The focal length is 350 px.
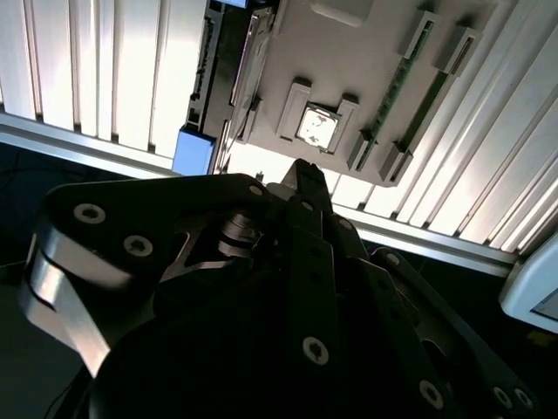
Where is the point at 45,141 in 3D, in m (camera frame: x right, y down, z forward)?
(-0.254, -0.072, 0.373)

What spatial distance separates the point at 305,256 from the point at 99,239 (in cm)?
5.0

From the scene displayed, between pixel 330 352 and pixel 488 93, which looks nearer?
pixel 330 352

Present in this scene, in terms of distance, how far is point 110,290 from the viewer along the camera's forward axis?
72 millimetres

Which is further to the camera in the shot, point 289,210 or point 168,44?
point 168,44

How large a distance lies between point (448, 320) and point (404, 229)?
0.318 metres

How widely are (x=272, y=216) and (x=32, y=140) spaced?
0.374 meters

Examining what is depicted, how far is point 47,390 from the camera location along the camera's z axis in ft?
4.013

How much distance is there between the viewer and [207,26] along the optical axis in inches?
6.48

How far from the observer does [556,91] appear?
0.313 metres

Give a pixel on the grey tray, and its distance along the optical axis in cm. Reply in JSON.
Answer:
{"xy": [349, 52], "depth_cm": 30.0}

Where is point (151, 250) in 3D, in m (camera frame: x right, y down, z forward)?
(-0.028, 0.009, 0.075)

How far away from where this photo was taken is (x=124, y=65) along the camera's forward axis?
326 mm

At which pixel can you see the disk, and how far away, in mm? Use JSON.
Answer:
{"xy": [237, 78], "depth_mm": 176}

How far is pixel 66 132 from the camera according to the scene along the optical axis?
364mm

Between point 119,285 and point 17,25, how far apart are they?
367 mm

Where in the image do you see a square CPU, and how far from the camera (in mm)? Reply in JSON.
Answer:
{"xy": [316, 128], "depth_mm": 330}

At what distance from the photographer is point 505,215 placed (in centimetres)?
38.4

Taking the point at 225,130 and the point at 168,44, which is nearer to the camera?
the point at 225,130

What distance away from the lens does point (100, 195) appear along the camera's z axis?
0.082m
